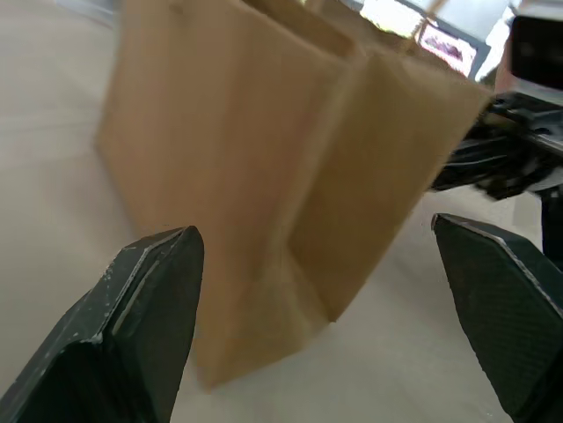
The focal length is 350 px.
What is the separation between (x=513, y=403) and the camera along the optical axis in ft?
0.215

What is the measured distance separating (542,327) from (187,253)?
0.073 m

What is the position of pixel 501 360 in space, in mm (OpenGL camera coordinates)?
(44, -30, -69)

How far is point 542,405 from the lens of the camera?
6.2cm

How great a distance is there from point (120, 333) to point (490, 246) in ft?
0.242

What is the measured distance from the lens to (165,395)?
6.5 centimetres

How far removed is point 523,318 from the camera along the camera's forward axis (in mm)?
63

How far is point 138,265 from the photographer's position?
0.219 feet

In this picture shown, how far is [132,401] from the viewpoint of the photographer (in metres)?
0.057

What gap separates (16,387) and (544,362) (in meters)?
0.085

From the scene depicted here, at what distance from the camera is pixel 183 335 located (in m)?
0.077

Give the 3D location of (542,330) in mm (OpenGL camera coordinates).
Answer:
(45, -20, -59)

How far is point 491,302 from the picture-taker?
0.237ft

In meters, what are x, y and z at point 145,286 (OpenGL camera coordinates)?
(-0.025, -0.013, -0.062)

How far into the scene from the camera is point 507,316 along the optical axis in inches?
2.65

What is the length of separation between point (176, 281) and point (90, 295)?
0.69 inches
